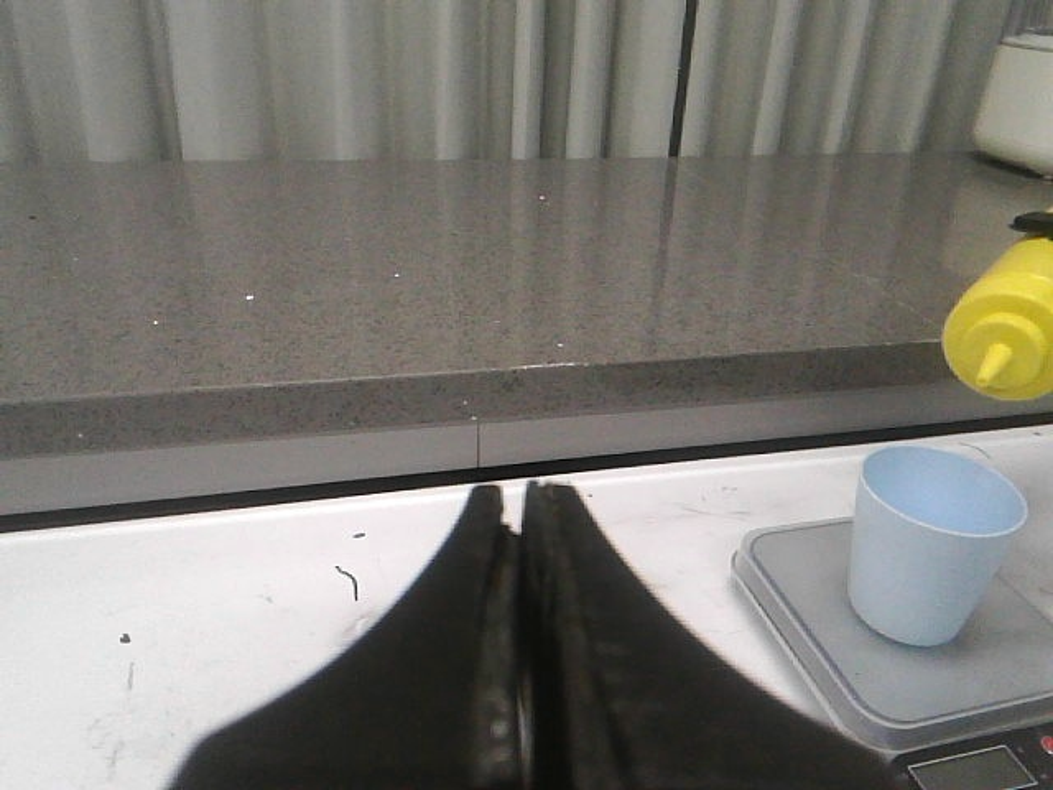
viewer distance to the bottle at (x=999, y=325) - 41 cm
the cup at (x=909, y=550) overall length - 10 cm
